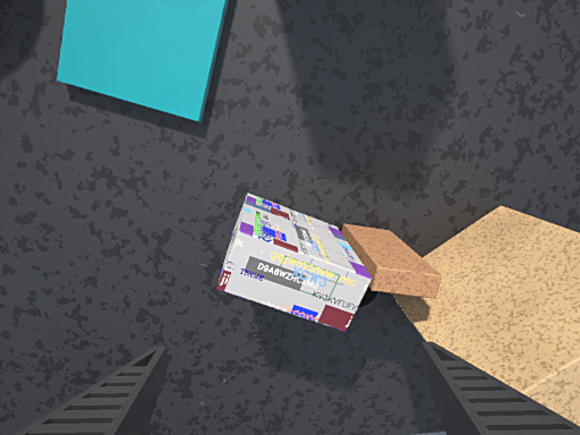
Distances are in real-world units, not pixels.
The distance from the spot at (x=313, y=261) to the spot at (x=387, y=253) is 6.6 centimeters.
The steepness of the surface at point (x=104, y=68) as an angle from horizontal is 0 deg.
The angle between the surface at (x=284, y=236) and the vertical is 0 deg.
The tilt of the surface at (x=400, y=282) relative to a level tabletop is 0 deg.
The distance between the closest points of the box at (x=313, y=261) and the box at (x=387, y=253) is 0.5 centimeters.
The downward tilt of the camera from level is 75 deg.
